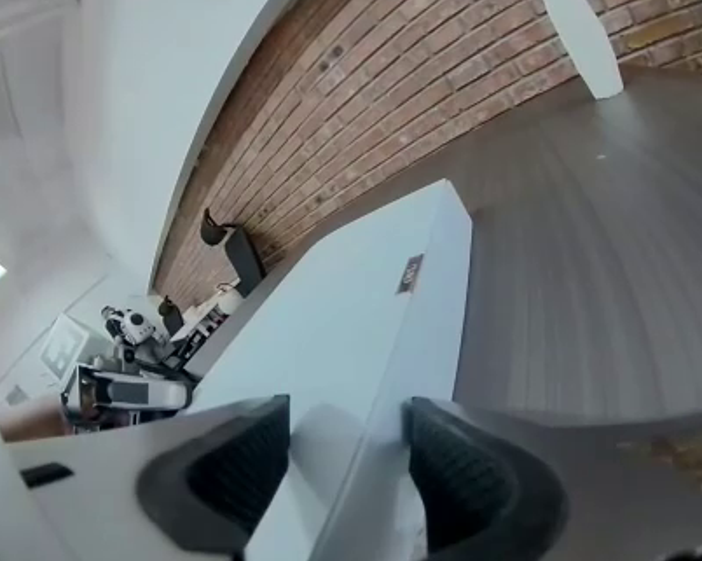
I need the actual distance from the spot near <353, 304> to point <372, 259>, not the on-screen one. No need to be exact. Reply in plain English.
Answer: That's roughly 43 mm.
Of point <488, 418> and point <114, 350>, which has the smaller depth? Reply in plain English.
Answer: Pretty sure it's point <488, 418>.
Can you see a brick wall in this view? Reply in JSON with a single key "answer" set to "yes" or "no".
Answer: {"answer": "yes"}
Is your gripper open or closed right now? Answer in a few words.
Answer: It is open.
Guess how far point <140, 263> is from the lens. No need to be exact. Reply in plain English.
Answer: It's about 2682 mm away.
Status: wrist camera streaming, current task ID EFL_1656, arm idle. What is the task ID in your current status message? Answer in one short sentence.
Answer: The current task ID is EFL_1656.
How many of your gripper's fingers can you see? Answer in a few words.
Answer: Two fingers.
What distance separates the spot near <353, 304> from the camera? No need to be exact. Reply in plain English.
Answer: The camera is 150 mm from the spot near <353, 304>.
